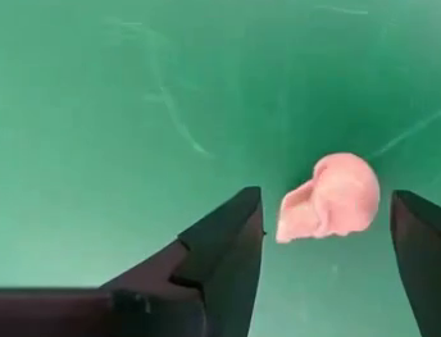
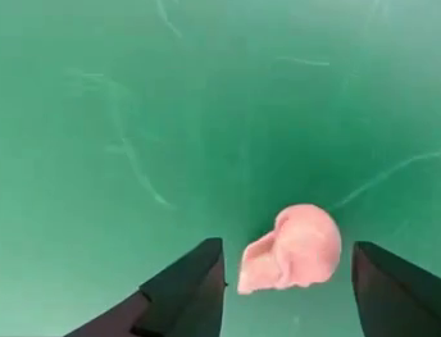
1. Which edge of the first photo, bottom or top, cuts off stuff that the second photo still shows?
Top.
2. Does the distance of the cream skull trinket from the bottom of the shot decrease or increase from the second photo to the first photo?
Increase.
